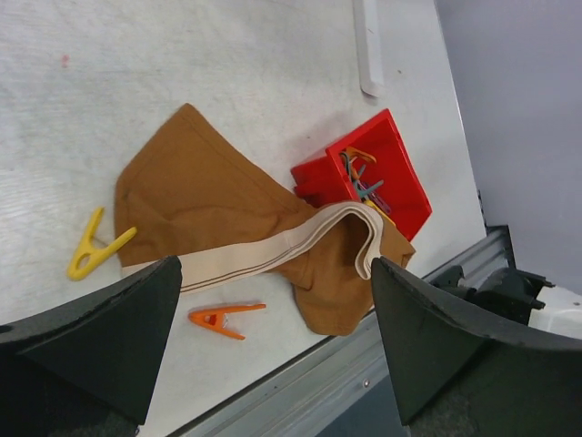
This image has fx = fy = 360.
In the wrist camera's frame, what's the left/right, up/down and forward/back translation from the orange clothespin at (211,319) to the brown underwear at (193,196)?
A. 2 cm left, 11 cm down, 0 cm forward
B. 2 cm left, 11 cm up, 0 cm forward
B.
If the red bin at (322,177) stays put, which way does the brown underwear at (193,196) go to reach it, right or left?
A. right
B. left
A.
Down or up in the picture: which way must the red bin at (322,177) go to end up at the orange clothespin at (211,319)?
A. up
B. down
B.
